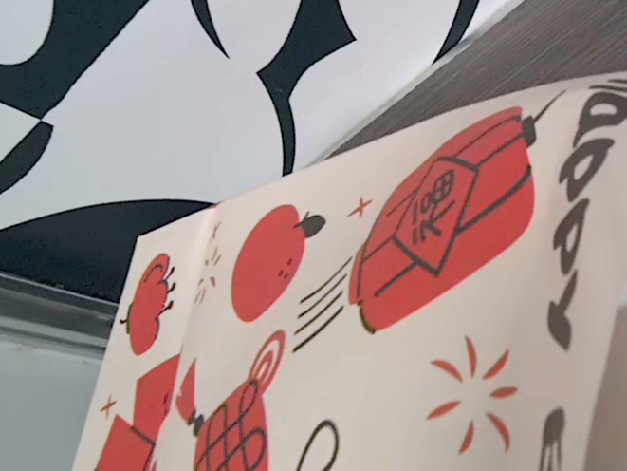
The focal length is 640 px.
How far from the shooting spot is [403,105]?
409mm

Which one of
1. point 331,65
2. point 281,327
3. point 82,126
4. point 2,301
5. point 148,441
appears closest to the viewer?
point 281,327

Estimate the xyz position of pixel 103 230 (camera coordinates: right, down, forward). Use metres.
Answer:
(-0.138, -0.006, 0.540)

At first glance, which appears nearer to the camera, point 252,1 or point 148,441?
point 148,441

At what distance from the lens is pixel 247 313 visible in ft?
0.697

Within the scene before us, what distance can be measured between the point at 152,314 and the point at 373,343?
0.464 feet

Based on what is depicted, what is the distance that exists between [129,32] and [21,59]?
5.8 centimetres

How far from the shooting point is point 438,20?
0.400 metres

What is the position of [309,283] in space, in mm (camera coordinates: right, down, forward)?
(1, 12, 185)

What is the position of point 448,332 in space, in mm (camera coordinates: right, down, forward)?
(26, 18, 123)

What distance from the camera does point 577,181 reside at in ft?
0.347

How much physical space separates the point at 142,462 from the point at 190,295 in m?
0.050

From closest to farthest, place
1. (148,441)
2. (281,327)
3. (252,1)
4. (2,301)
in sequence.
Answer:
(281,327) → (148,441) → (252,1) → (2,301)

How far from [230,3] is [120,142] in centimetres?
12.6

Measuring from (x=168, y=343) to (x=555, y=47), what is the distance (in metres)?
0.223

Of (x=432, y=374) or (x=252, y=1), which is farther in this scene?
(x=252, y=1)

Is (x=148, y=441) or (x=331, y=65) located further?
(x=331, y=65)

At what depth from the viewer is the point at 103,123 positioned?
0.462 metres

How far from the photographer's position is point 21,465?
0.542 meters

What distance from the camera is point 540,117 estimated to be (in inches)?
4.69

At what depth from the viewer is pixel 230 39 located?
1.357 feet

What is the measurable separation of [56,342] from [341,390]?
476 millimetres

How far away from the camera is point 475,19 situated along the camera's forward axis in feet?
1.305
